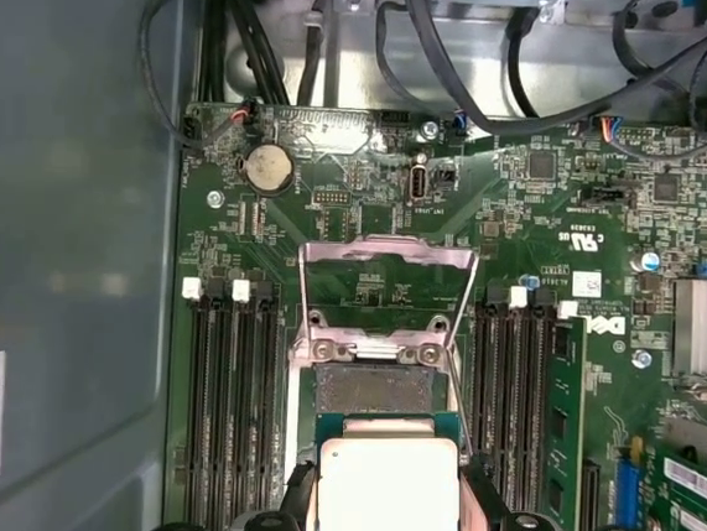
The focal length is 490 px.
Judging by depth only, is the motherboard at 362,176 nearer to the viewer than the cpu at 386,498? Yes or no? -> No
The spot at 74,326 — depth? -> 0.144m
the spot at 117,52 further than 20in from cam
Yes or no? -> No
